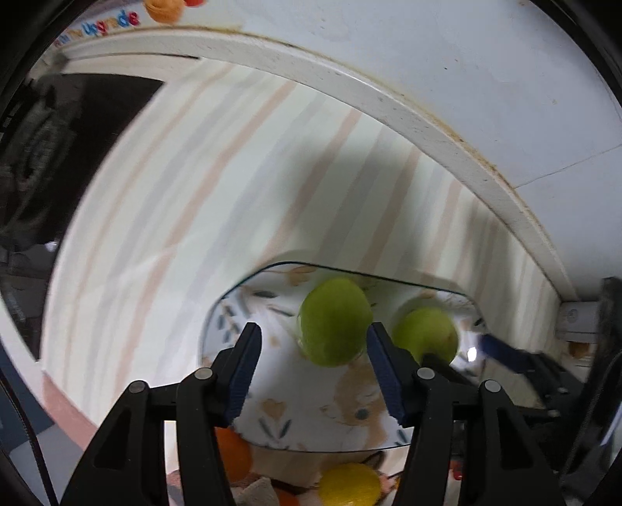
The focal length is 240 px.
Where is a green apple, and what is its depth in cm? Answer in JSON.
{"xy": [335, 317], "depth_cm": 14.0}
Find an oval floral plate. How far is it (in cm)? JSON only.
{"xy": [303, 406], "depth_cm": 17.9}
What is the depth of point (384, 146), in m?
0.220
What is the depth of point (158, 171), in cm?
18.0
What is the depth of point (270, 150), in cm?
19.9
